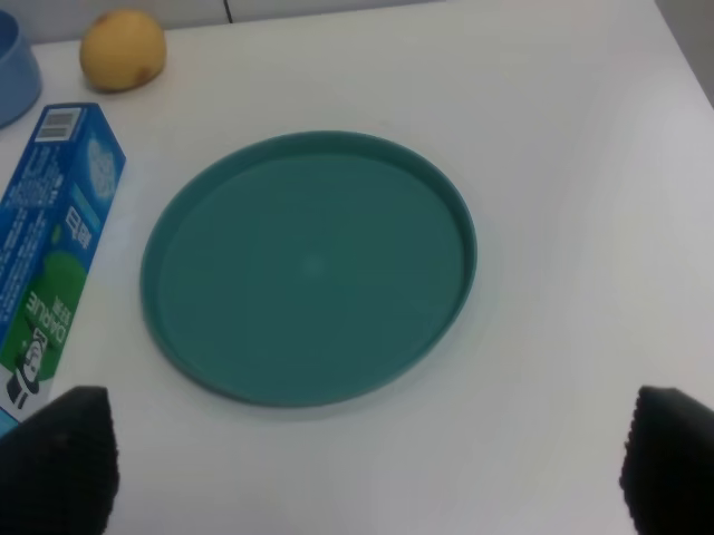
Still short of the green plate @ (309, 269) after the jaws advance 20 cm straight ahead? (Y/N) Y.
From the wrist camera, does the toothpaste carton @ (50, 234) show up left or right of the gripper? left
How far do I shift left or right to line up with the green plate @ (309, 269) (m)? left: 0.035
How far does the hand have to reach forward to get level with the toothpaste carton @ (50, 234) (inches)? 12.4
